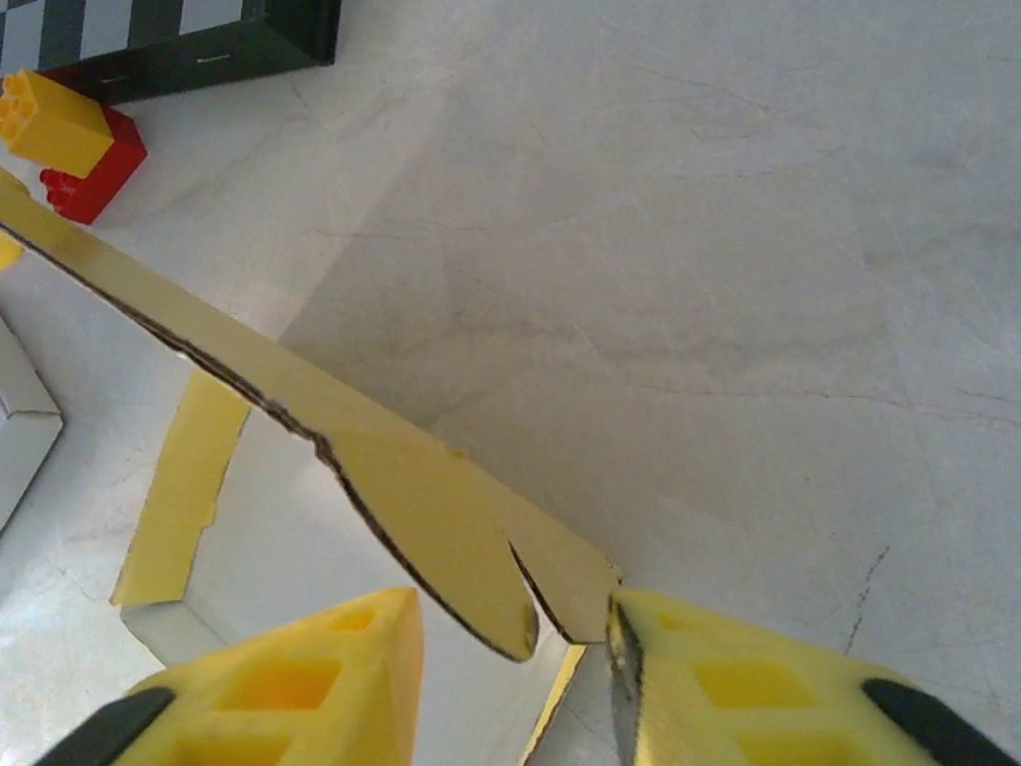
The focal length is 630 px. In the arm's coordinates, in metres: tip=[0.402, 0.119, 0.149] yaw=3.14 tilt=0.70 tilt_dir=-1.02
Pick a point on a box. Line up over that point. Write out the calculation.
Box: pixel (115, 51)
Where the gripper would land: (671, 528)
Offset right in the picture: about -0.256 m
Offset up in the picture: about 0.232 m
Picture right, in the arm's axes = (cos(yaw), sin(yaw)) = (cos(3.14), sin(3.14)) = (-1.000, 0.002)
Picture up, in the arm's axes = (-sin(yaw), cos(yaw)) = (-0.002, -1.000)
Move = offset right * picture right + offset up * picture up = -0.256 * (-1.000, 0.002) + 0.232 * (-0.002, -1.000) = (0.256, -0.233) m
New position = tip + move = (0.402, 0.119) + (0.256, -0.233) = (0.658, -0.114) m
Distance to move = sqrt(0.256^2 + (-0.233)^2) = 0.346 m
Lined up before moving (within 0.02 m)? 0.346 >= 0.02, so no
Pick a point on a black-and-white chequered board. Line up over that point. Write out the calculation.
Black-and-white chequered board: pixel (43, 32)
Where the gripper would land: (671, 528)
Offset right in the picture: about -0.318 m
Offset up in the picture: about 0.261 m
Picture right, in the arm's axes = (cos(yaw), sin(yaw)) = (cos(3.14), sin(3.14)) = (-1.000, 0.002)
Picture up, in the arm's axes = (-sin(yaw), cos(yaw)) = (-0.002, -1.000)
Move = offset right * picture right + offset up * picture up = -0.318 * (-1.000, 0.002) + 0.261 * (-0.002, -1.000) = (0.317, -0.262) m
New position = tip + move = (0.402, 0.119) + (0.317, -0.262) = (0.719, -0.143) m
Distance to move = sqrt(0.317^2 + (-0.262)^2) = 0.411 m
Lined up before moving (within 0.02 m)? 0.411 >= 0.02, so no
